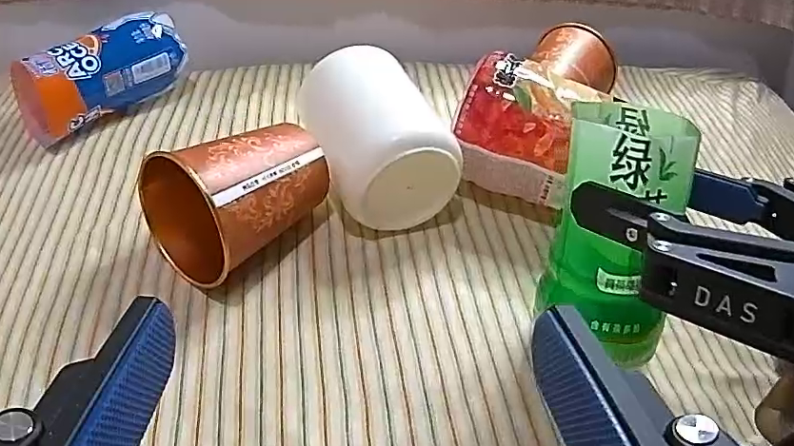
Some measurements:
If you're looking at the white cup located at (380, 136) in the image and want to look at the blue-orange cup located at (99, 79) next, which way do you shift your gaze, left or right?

Left

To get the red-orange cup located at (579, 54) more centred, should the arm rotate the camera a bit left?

No

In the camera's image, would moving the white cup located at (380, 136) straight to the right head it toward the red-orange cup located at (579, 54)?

Yes

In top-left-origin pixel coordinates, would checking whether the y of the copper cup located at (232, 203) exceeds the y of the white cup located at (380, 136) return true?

Yes

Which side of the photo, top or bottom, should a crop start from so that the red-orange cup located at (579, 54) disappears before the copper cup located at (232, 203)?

Top

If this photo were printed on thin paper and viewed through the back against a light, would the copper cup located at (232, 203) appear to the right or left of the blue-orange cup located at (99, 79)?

Left

